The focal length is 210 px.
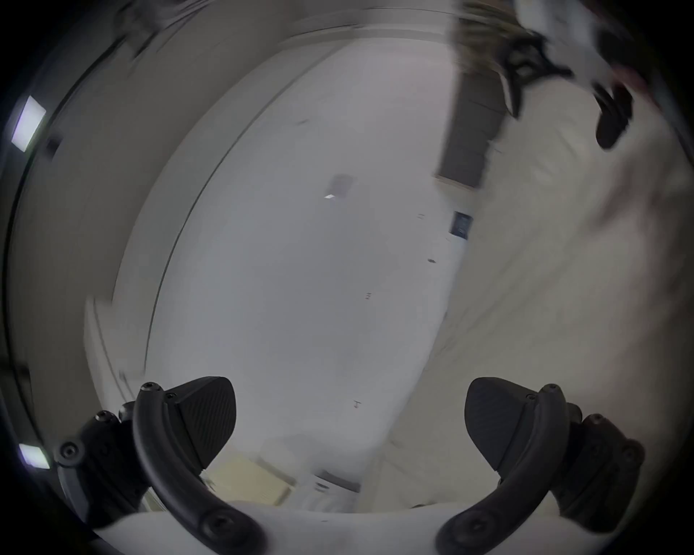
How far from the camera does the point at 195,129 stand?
4.935ft

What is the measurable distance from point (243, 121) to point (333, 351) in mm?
2976

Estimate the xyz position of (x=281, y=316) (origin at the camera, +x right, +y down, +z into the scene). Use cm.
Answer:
(-44.8, 26.1, 133.4)

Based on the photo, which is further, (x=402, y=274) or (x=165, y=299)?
(x=165, y=299)

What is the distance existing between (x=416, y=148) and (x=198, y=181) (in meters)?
2.351

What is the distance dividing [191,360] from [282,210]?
1619 mm

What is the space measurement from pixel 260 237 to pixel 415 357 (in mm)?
1423

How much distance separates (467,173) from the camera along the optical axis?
3.345 feet

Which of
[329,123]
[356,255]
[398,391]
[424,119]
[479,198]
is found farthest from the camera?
[329,123]

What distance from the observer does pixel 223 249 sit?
5.362ft

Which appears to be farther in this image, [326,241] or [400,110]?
[400,110]

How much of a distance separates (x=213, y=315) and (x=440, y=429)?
69.15 inches

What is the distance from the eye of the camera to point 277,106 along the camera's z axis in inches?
84.06

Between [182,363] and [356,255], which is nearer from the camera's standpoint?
[356,255]

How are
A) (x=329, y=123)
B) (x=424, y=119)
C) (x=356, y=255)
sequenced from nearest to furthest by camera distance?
(x=356, y=255) < (x=424, y=119) < (x=329, y=123)

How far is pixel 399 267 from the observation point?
48.16 inches

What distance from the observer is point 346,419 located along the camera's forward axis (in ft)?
3.552

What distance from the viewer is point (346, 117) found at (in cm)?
167.7

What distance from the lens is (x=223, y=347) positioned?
1396 millimetres

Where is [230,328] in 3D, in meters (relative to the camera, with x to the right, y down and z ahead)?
(-0.916, 0.395, 1.417)

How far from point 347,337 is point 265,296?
66.3 cm

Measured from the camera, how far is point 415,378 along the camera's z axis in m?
1.046

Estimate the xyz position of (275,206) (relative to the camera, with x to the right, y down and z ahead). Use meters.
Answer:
(-0.600, -0.600, 1.588)
